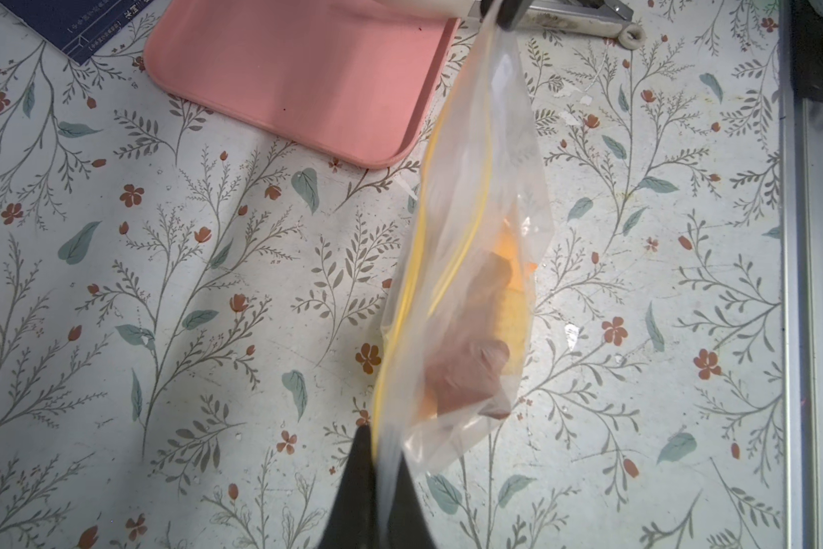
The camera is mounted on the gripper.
(1) Along the gripper's forward direction, how far do the fingertips have left to the pink tray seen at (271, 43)? Tell me briefly.
Solution: Something like 25.3 cm.
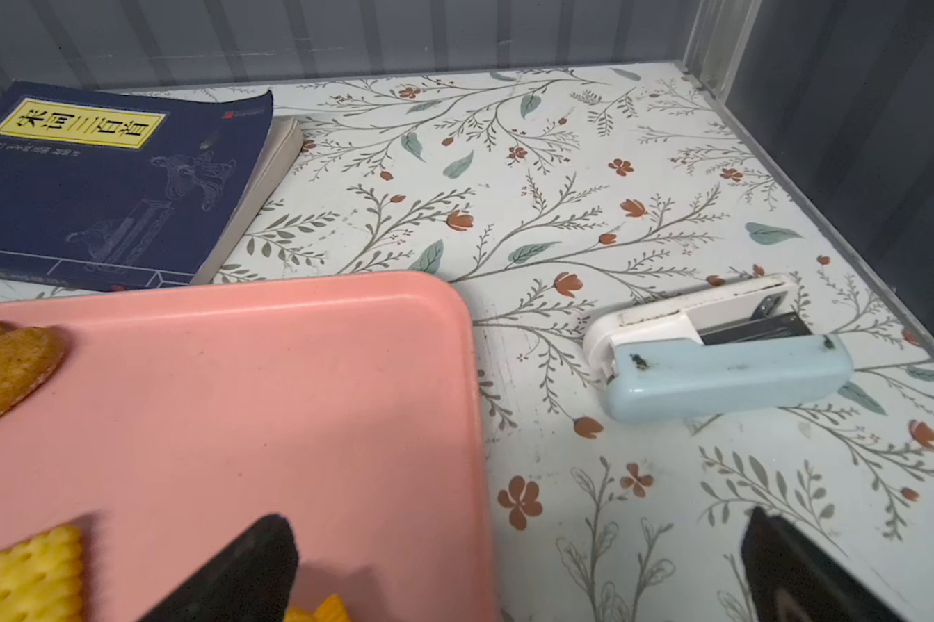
(2) Along the gripper's forward direction, how far do the fingertips have left to the tray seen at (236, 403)? Tell me briefly.
Solution: Something like 8.3 cm.
